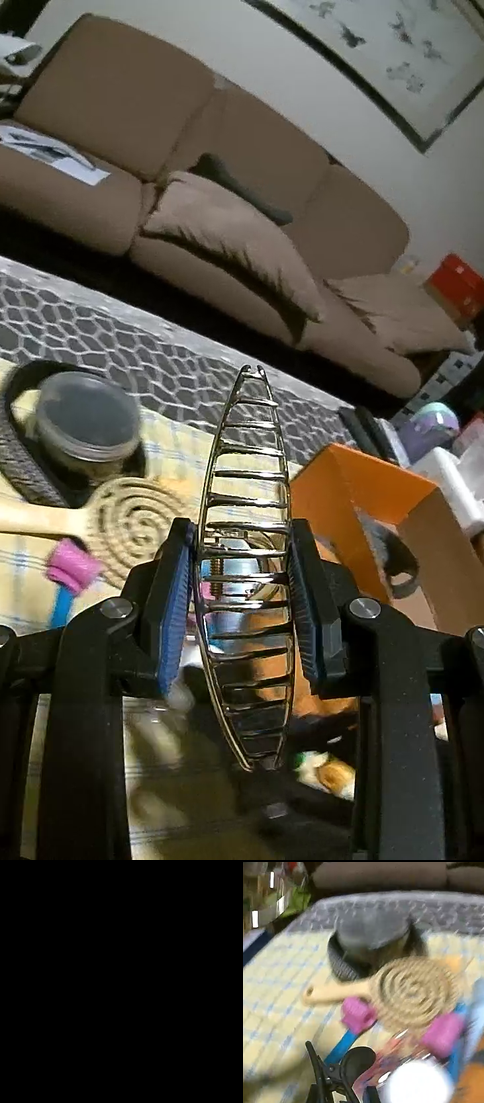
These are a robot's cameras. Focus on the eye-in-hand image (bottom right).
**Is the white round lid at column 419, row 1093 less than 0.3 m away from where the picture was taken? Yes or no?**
yes

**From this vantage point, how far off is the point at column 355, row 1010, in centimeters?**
20.7 cm

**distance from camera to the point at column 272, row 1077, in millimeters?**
186 mm

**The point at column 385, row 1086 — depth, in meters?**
0.130 m

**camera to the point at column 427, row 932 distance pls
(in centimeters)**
33.1 cm

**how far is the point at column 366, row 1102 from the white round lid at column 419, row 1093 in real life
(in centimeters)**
4.0 cm

